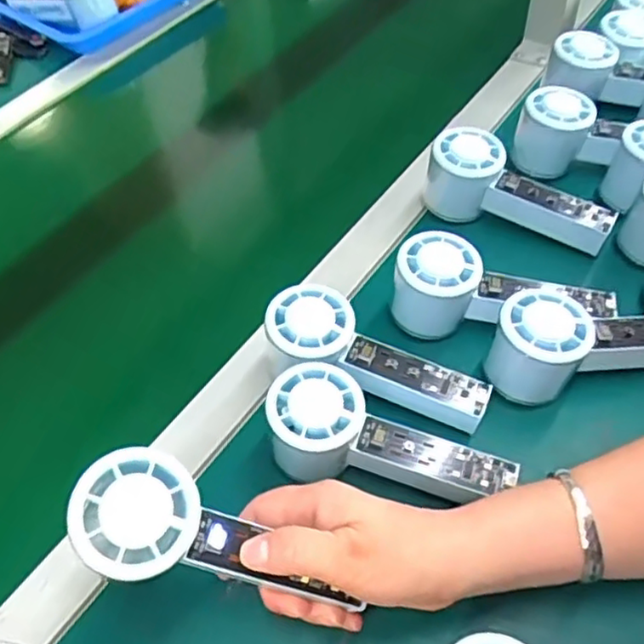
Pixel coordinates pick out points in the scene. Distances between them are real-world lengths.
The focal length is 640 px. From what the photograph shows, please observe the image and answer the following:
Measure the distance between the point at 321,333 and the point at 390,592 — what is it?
0.543 ft

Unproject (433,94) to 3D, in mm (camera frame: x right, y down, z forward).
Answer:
(214, -436, 1224)

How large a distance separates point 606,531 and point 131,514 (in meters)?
0.232

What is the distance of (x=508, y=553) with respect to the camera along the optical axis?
1.026 feet

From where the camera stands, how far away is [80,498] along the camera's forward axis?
0.940 feet

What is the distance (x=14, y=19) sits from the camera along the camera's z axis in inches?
30.12

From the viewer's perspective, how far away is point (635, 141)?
0.507 meters

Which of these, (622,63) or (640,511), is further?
(622,63)

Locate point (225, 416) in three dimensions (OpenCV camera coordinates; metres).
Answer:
(-0.069, 0.067, 0.452)

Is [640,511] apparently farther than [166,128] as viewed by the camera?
No

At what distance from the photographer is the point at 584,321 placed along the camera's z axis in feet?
1.325

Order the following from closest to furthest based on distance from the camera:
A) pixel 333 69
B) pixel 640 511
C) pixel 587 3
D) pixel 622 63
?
pixel 640 511 < pixel 622 63 < pixel 587 3 < pixel 333 69

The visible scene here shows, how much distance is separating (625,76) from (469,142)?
0.208 m

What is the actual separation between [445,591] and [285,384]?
0.474ft

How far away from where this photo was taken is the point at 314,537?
30.4 centimetres

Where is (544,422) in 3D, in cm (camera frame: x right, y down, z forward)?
(14.9, 6.7, 42.8)

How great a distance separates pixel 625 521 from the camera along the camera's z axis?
0.321 metres

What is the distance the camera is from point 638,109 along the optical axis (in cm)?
61.6

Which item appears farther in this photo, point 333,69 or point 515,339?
point 333,69

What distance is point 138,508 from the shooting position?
0.955 ft

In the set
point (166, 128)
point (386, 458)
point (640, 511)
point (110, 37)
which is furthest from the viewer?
point (166, 128)

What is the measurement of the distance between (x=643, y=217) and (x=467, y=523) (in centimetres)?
29.4

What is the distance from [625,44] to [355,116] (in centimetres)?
83.3
